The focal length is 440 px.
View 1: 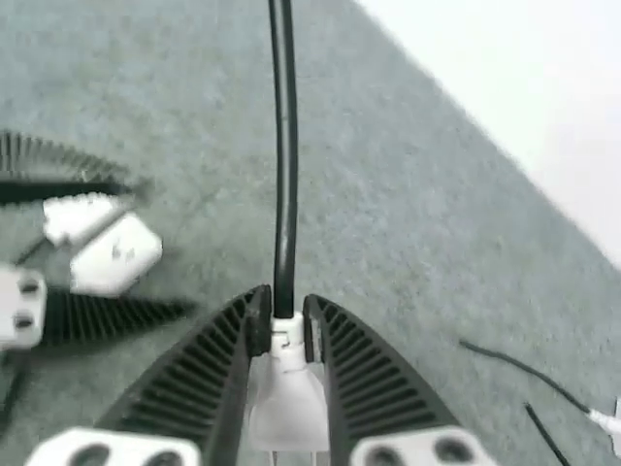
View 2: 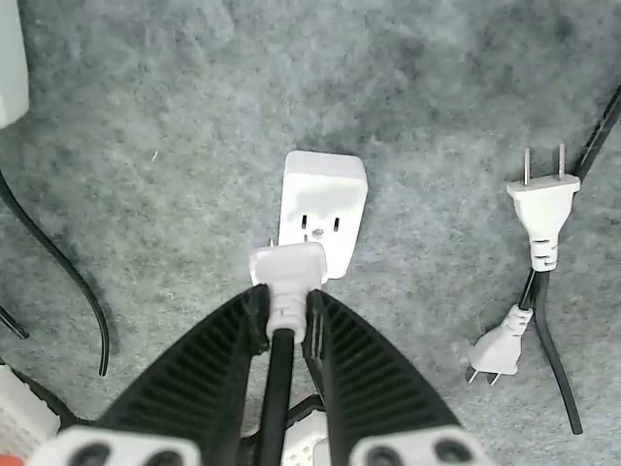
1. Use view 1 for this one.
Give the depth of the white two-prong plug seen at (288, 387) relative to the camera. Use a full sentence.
The white two-prong plug seen at (288, 387) sits 13.0 cm from the camera.
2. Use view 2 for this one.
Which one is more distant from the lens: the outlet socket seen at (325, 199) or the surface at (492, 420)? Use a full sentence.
Of the outlet socket seen at (325, 199) and the surface at (492, 420), the more remote from the camera is the surface at (492, 420).
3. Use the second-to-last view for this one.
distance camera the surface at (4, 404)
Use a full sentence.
Relative to the camera, the surface at (4, 404) sits at a depth of 24.3 cm.
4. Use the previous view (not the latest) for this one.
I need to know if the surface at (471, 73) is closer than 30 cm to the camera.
nope
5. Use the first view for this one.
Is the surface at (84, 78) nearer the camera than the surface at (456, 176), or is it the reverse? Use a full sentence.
Between the surface at (84, 78) and the surface at (456, 176), the one closer to the camera is the surface at (84, 78).
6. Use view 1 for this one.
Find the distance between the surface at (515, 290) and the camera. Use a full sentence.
The camera is separated from the surface at (515, 290) by 39.1 cm.
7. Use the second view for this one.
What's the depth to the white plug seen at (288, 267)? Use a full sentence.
The estimated depth of the white plug seen at (288, 267) from the camera is 14.2 cm.
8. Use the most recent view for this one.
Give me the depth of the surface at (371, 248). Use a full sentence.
The camera is separated from the surface at (371, 248) by 19.5 cm.
